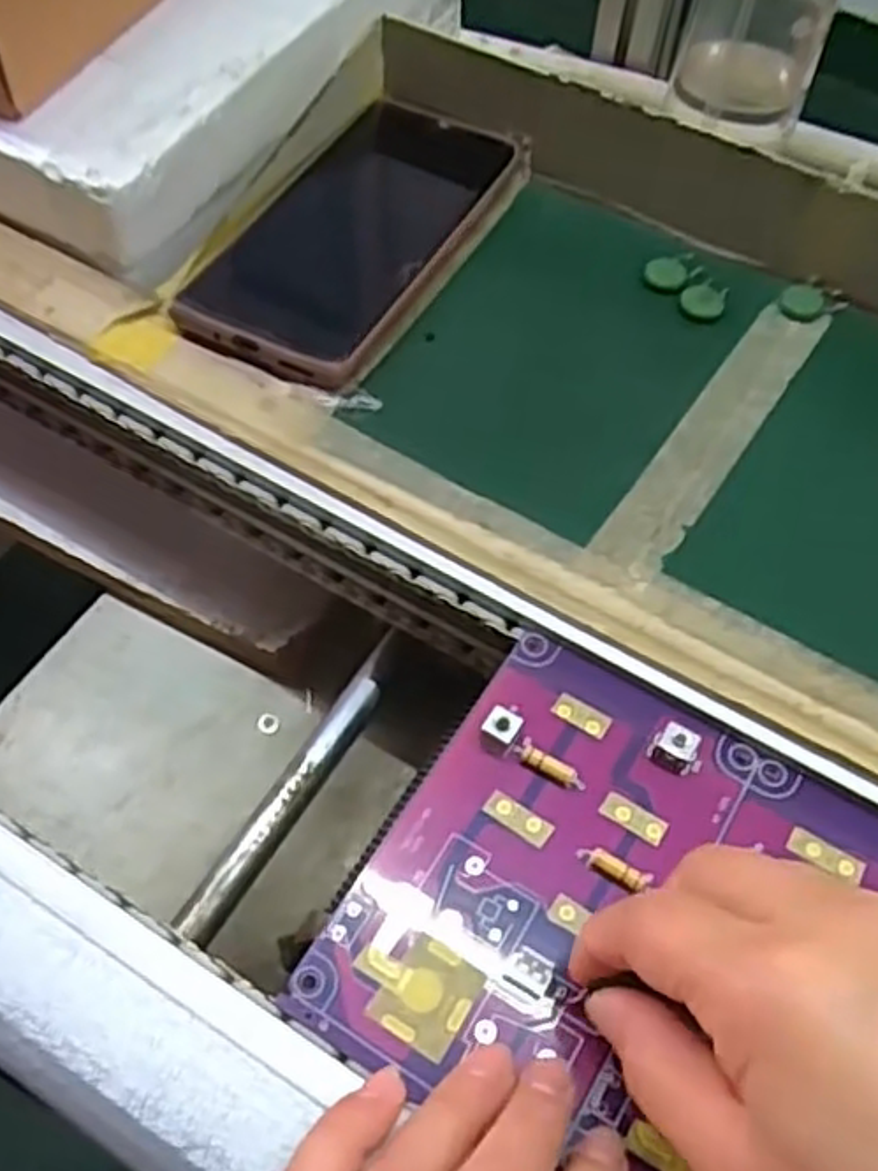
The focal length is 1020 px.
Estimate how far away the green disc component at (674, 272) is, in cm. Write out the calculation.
Edges: (642, 271), (699, 271)
Real span across the line of sight ~ 2.3 cm
Apparent span = 699 - 642 = 57 px
Depth = focal length * real span / apparent span = 1020 * 2.3 / 57 = 41.2 cm
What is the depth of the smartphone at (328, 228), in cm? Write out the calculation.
Edges: (245, 360), (475, 129)
Real span across the line of sight ~ 13.1 cm
Apparent span = sqrt((475 - 245)**2 + (360 - 129)**2) = 326 px
Depth = focal length * real span / apparent span = 1020 * 13.1 / 326 = 41.0 cm
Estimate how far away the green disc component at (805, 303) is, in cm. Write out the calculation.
Edges: (777, 303), (827, 303)
Real span across the line of sight ~ 2.0 cm
Apparent span = 827 - 777 = 50 px
Depth = focal length * real span / apparent span = 1020 * 2.0 / 50 = 40.8 cm
